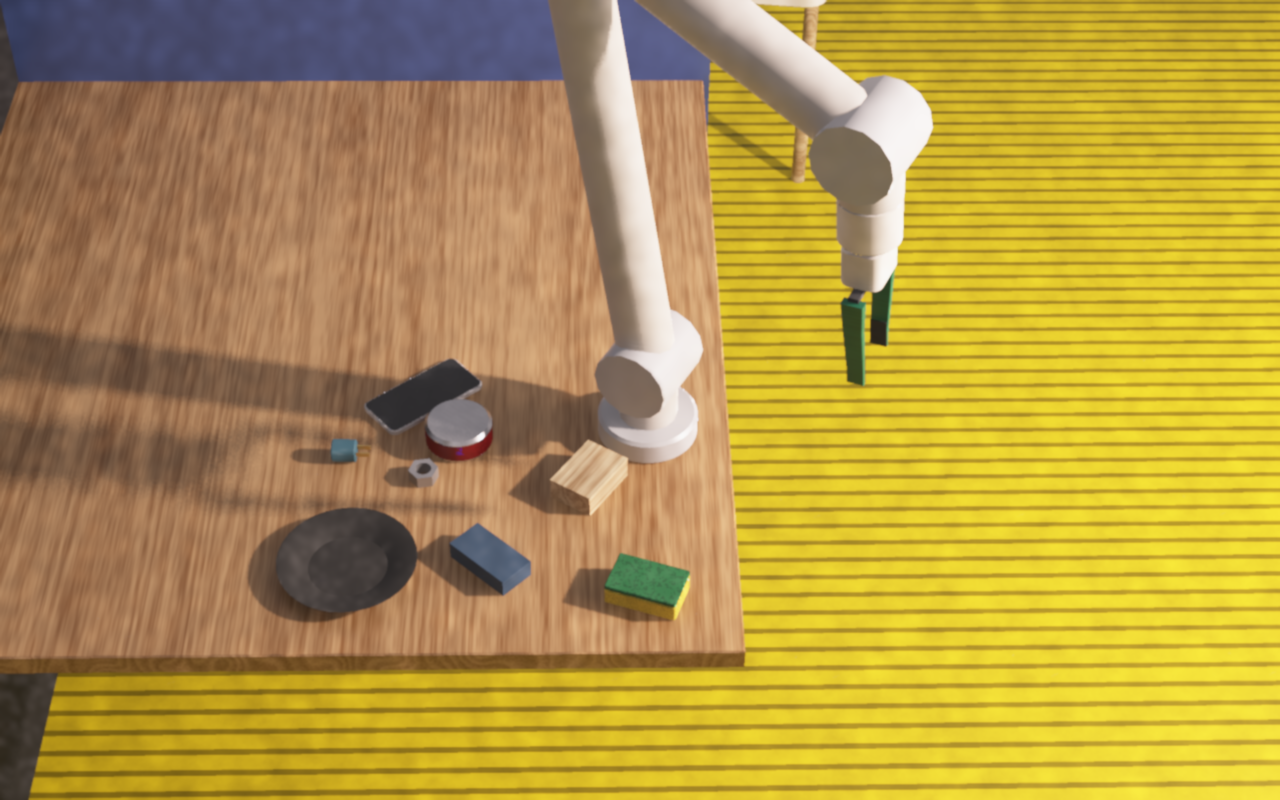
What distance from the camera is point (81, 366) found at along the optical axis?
8.882 feet

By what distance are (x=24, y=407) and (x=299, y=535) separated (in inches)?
17.57

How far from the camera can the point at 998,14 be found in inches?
190.34

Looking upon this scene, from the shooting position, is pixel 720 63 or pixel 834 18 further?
pixel 834 18

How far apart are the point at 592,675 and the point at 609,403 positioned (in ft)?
3.120

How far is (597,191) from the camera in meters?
2.361

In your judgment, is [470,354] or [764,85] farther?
[470,354]

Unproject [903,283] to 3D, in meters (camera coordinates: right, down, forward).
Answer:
(0.525, -0.232, 4.125)

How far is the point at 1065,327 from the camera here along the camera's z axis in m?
4.035

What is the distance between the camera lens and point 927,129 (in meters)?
2.176

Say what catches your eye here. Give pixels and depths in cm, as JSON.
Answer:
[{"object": "can", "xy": [458, 430], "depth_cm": 257.9}, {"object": "plate", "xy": [346, 559], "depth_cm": 246.2}]

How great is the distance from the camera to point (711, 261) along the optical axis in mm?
2879

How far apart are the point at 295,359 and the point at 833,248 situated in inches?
67.86

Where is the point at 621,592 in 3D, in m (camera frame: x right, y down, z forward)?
(-0.021, 0.223, 2.400)

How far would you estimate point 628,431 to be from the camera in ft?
8.469

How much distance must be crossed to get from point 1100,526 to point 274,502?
1.686 metres

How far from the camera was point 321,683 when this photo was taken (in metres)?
3.375
